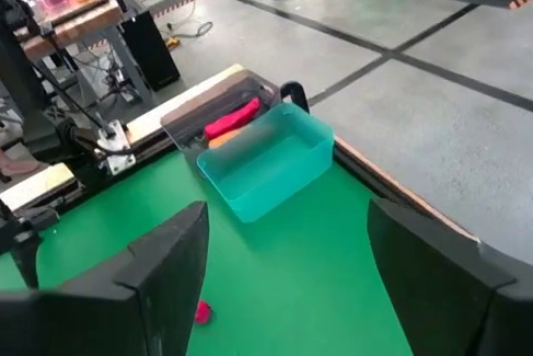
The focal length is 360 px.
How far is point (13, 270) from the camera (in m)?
0.614
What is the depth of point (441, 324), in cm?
7.1
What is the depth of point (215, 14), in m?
3.739
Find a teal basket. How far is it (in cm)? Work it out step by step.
Pixel: (265, 164)
Endpoints: (220, 192), (322, 123)
Apparent size = √((322 - 220)² + (192 - 123)²) = 123 px
True size ≈ 19.8 cm
Depth = focal length × true size / apparent size = 360 × 19.8 / 123 = 58.0 cm
